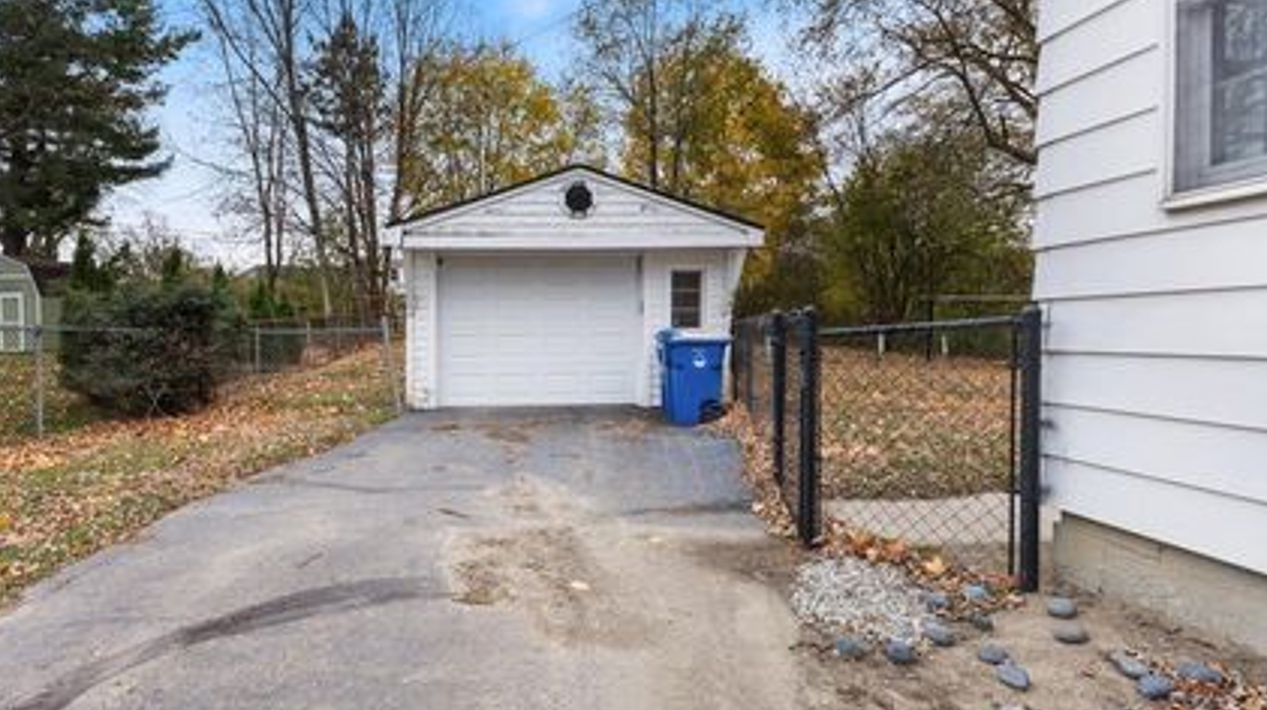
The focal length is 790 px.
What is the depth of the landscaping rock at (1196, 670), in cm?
252.2
